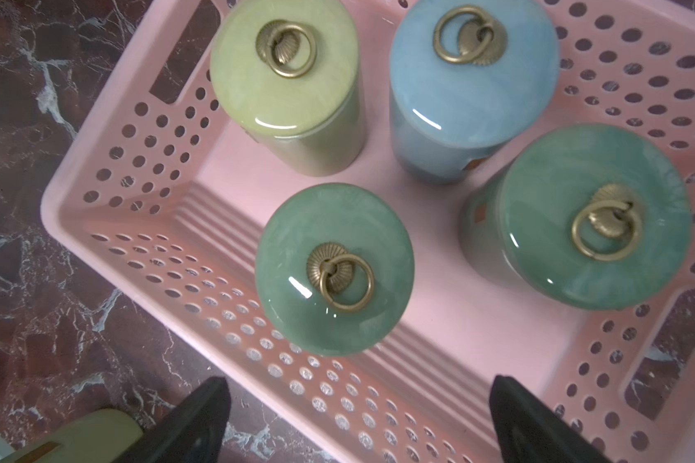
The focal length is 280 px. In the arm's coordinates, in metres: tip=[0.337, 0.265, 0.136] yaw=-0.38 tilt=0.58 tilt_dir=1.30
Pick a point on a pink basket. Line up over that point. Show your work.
Pink basket: at (391, 406)
Where the gripper would land: (365, 356)
Offset right in the image ≈ 0.015 m
Offset up in the image ≈ -0.050 m
Image right, in the arm's axes = (cos(yaw), sin(yaw)) = (cos(-0.38), sin(-0.38)) = (0.929, -0.371)
Image up, in the arm's axes = (-sin(yaw), cos(yaw)) = (0.371, 0.929)
Move = offset right × image right + offset up × image up = 0.015 × (0.929, -0.371) + (-0.050) × (0.371, 0.929) = (-0.005, -0.052) m
Goal = tip + move = (0.337, 0.265) + (-0.005, -0.052) = (0.332, 0.213) m
Distance to move = √((-0.005)² + (-0.052)²) = 0.052 m
Lined up already (within 0.02 m)? 0.052 ≥ 0.02, so no
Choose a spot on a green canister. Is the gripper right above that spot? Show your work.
Green canister: at (577, 223)
Where the gripper would land: (365, 356)
Offset right in the image ≈ 0.088 m
Offset up in the image ≈ 0.057 m
Image right, in the arm's axes = (cos(yaw), sin(yaw)) = (cos(-0.38), sin(-0.38)) = (0.929, -0.371)
Image up, in the arm's axes = (-sin(yaw), cos(yaw)) = (0.371, 0.929)
Move = offset right × image right + offset up × image up = 0.088 × (0.929, -0.371) + 0.057 × (0.371, 0.929) = (0.103, 0.020) m
Goal = tip + move = (0.337, 0.265) + (0.103, 0.020) = (0.440, 0.285) m
Distance to move = √(0.103² + 0.020²) = 0.105 m
Lined up (within 0.02 m)? 0.105 ≥ 0.02, so no
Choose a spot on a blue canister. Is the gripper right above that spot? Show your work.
Blue canister: at (473, 53)
Where the gripper would land: (365, 356)
Offset right in the image ≈ 0.047 m
Offset up in the image ≈ 0.124 m
Image right, in the arm's axes = (cos(yaw), sin(yaw)) = (cos(-0.38), sin(-0.38)) = (0.929, -0.371)
Image up, in the arm's axes = (-sin(yaw), cos(yaw)) = (0.371, 0.929)
Move = offset right × image right + offset up × image up = 0.047 × (0.929, -0.371) + 0.124 × (0.371, 0.929) = (0.090, 0.098) m
Goal = tip + move = (0.337, 0.265) + (0.090, 0.098) = (0.427, 0.363) m
Distance to move = √(0.090² + 0.098²) = 0.133 m
Lined up (within 0.02 m)? 0.133 ≥ 0.02, so no
